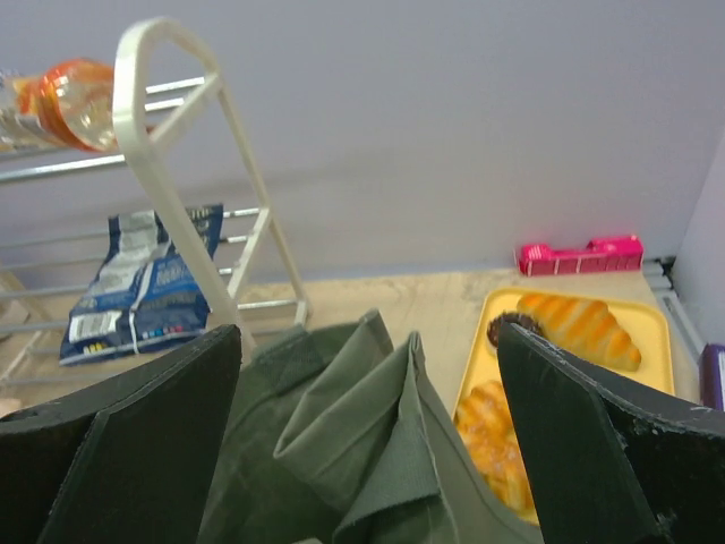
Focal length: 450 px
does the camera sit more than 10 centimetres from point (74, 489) Nope
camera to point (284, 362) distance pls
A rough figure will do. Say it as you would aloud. Twenty-nine centimetres
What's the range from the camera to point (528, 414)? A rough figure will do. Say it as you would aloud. Twelve centimetres
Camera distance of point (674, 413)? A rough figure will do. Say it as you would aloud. Seven centimetres
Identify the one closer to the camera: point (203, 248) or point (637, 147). Point (203, 248)
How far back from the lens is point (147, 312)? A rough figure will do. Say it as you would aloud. Forty-two centimetres
